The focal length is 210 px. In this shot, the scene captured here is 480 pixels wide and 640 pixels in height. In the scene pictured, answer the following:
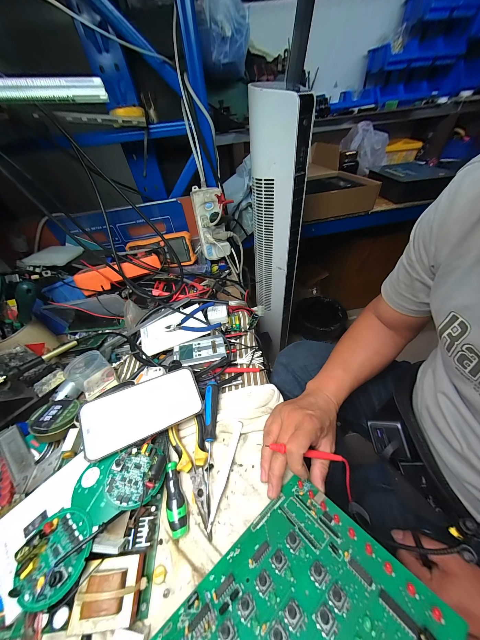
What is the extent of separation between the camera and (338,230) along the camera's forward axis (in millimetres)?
802

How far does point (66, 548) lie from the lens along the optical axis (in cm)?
22.3

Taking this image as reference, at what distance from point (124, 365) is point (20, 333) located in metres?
0.20

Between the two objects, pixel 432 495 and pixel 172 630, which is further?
pixel 432 495

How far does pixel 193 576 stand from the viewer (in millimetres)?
231

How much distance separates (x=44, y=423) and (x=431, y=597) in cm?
49.3

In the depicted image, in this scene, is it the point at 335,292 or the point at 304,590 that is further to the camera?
the point at 335,292

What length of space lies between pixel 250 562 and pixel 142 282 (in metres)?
0.53

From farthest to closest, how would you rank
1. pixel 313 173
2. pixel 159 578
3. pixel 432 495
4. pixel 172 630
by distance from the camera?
pixel 313 173 → pixel 432 495 → pixel 159 578 → pixel 172 630

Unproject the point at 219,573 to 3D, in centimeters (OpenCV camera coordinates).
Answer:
(-2.1, 25.8, 21.2)

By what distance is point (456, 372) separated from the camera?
0.24 metres

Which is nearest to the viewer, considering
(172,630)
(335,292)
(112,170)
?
(172,630)

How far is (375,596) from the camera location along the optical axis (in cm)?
17.6

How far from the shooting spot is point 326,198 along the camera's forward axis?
68.6 cm

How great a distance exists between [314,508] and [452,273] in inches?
12.21

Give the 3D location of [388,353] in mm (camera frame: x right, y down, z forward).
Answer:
(265, 60, 371)

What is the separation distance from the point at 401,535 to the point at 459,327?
0.33 m

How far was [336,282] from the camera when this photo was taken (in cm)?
133.4

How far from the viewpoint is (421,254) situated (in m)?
0.27

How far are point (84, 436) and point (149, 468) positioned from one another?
10.0cm

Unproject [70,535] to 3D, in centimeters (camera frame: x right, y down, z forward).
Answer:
(-18.6, 23.7, 22.9)

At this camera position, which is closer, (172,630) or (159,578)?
(172,630)

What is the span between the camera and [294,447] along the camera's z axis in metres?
0.26
